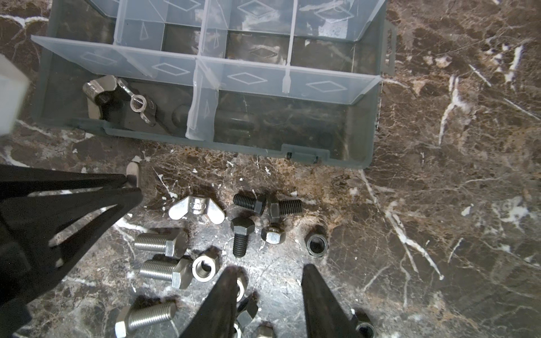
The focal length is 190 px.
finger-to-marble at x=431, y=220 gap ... 19.2 cm
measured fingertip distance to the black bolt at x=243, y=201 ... 10.3 cm
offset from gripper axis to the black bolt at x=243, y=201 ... left: 2.8 cm, then down: 2.6 cm
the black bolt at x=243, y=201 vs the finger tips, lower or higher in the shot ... higher
